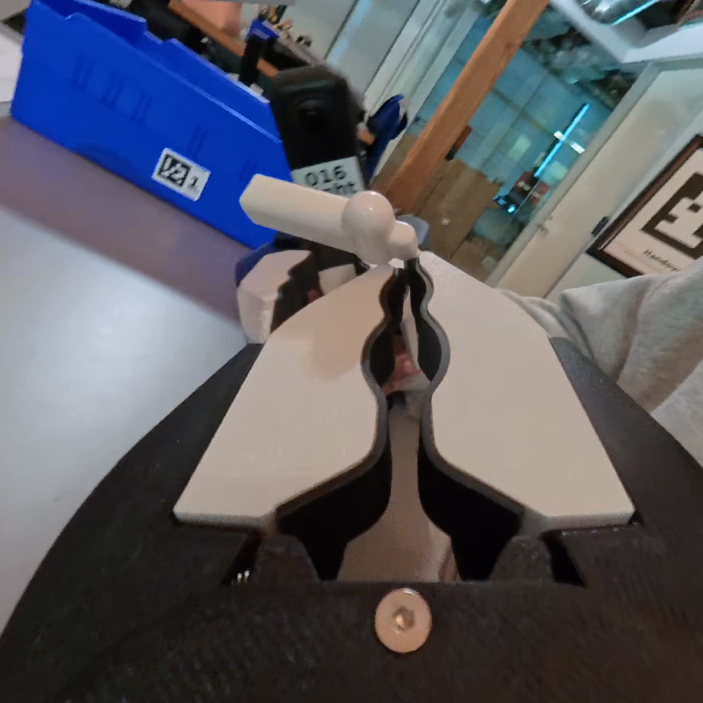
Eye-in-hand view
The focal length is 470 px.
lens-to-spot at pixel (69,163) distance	15.5 in
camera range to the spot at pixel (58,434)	8.2 in
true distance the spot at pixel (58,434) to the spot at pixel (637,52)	187.8 in
